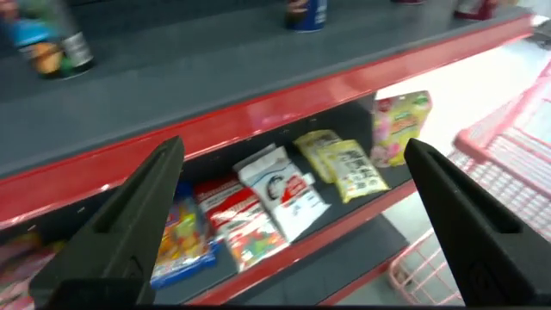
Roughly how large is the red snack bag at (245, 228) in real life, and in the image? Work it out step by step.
Actual size ≈ 16.0 cm
Edge pixels: (227, 198), (264, 257)
Apparent size = √((264 − 227)² + (257 − 198)²) = 70 px
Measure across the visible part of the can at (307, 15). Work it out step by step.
Actual size ≈ 6.4 cm
Edge pixels: (286, 15), (325, 15)
Apparent size = 325 − 286 = 39 px
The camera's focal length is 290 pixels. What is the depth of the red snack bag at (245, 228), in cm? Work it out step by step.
Depth = focal length × actual size / apparent size = 290 × 16.0 / 70 = 66.3 cm
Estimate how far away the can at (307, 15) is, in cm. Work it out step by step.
Depth = focal length × actual size / apparent size = 290 × 6.4 / 39 = 47.6 cm
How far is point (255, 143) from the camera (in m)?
0.791
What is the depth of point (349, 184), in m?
0.726
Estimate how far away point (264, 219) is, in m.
0.649
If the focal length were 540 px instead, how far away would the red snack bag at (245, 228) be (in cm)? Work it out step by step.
Depth = focal length × actual size / apparent size = 540 × 16.0 / 70 = 123.4 cm
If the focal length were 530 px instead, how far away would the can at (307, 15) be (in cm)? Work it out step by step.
Depth = focal length × actual size / apparent size = 530 × 6.4 / 39 = 87.0 cm
